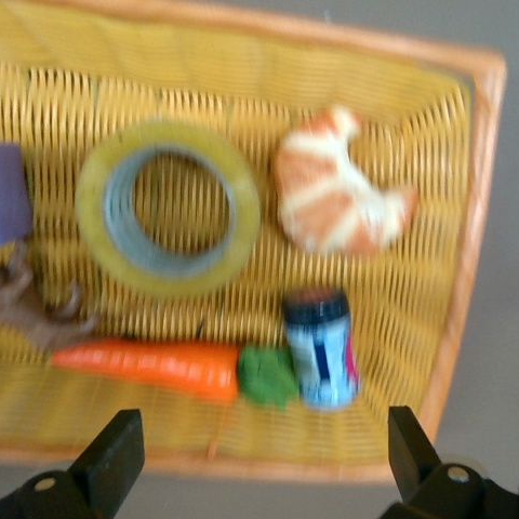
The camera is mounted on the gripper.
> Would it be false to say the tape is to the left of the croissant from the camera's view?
no
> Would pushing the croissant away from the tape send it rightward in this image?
yes
